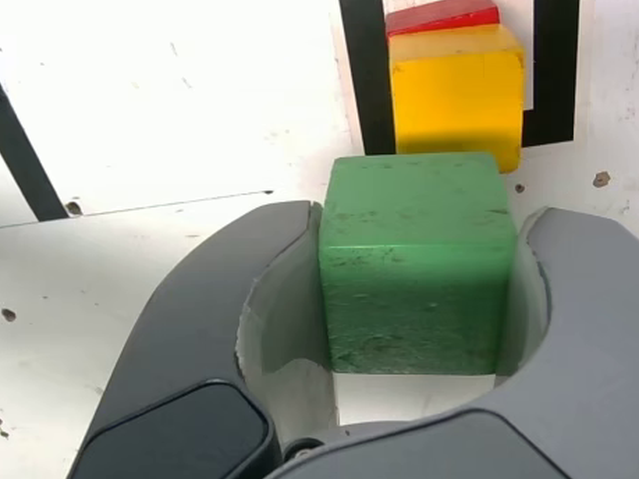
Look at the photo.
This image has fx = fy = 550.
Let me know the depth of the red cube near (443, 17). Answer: That's 20.0 cm.
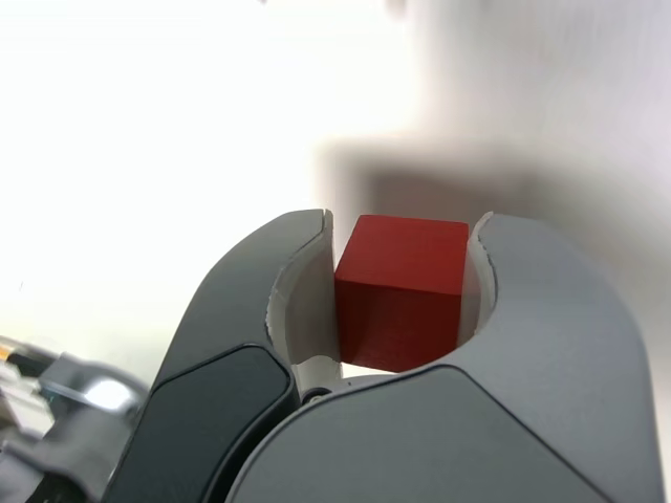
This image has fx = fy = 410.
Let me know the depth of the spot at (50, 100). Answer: That's 20.7 cm.
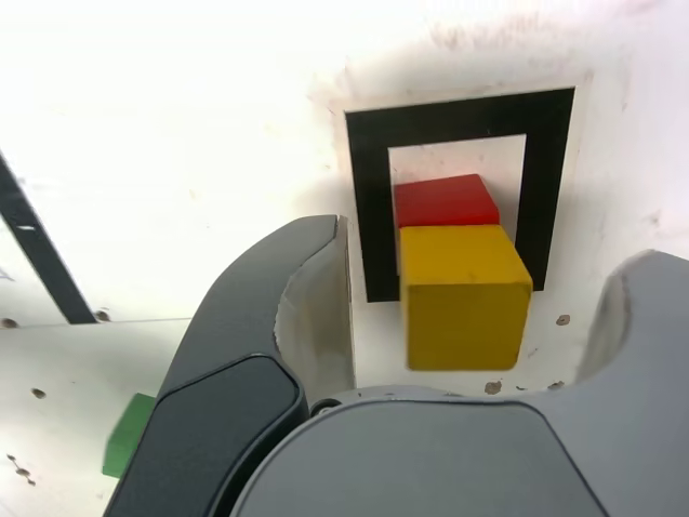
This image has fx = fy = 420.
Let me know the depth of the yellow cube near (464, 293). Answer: That's 13.5 cm.
